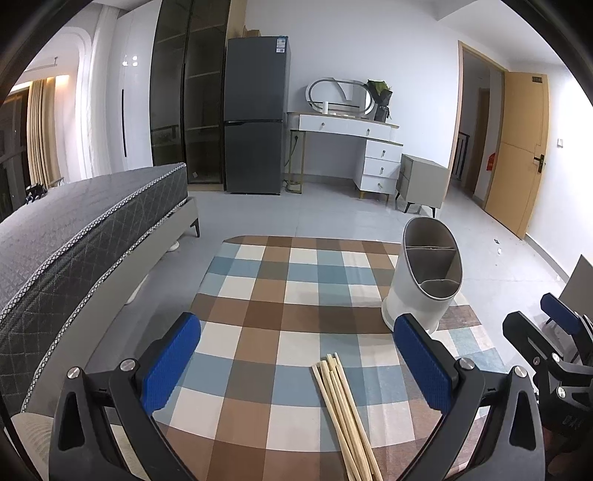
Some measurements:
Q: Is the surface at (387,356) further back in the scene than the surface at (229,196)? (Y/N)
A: N
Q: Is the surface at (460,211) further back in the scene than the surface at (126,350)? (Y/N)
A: Y
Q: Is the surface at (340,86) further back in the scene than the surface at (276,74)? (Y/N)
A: Y
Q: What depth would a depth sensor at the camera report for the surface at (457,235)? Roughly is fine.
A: I'd say 1.5 m.
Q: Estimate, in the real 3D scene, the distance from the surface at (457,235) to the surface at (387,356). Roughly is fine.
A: They're about 1.7 m apart.
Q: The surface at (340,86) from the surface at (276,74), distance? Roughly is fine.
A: That's roughly 0.7 m.
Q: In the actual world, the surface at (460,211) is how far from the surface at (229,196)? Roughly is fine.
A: Looks like 2.4 m.
